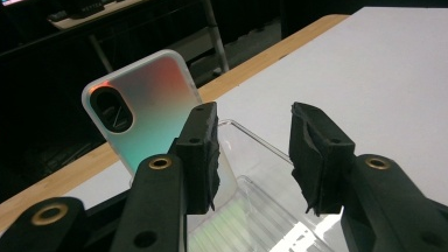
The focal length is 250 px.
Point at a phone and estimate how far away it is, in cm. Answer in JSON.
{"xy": [139, 102], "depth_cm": 17.4}
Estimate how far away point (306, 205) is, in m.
0.225
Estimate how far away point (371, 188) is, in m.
0.065
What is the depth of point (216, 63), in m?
2.146
